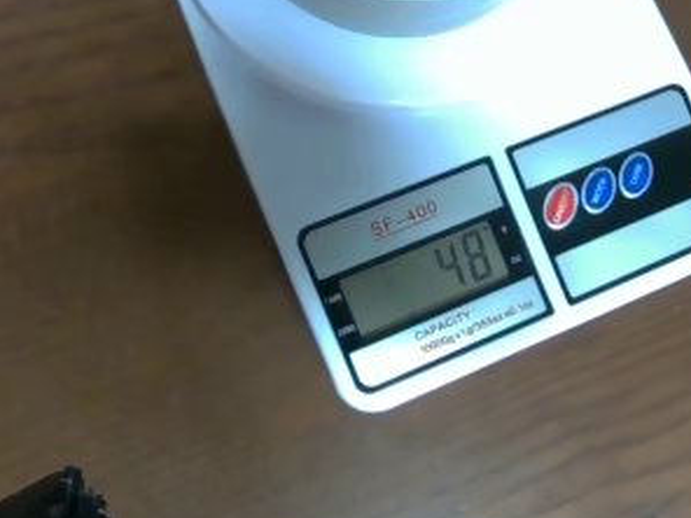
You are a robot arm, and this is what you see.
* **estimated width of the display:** 1.9 centimetres
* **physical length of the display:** 5.1 centimetres
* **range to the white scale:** 24.8 centimetres
